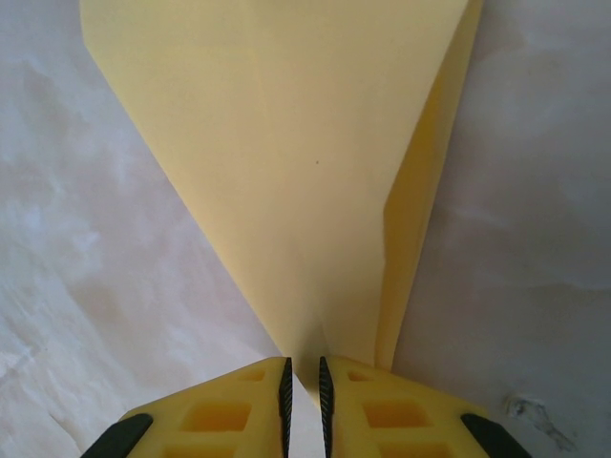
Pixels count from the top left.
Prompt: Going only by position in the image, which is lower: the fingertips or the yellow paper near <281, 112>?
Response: the fingertips

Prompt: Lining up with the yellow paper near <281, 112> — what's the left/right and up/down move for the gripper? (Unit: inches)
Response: 0.2 left, then 2.4 up

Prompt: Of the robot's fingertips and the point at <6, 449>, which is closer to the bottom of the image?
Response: the point at <6, 449>

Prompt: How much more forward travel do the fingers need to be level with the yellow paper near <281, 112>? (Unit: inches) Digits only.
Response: 0.6

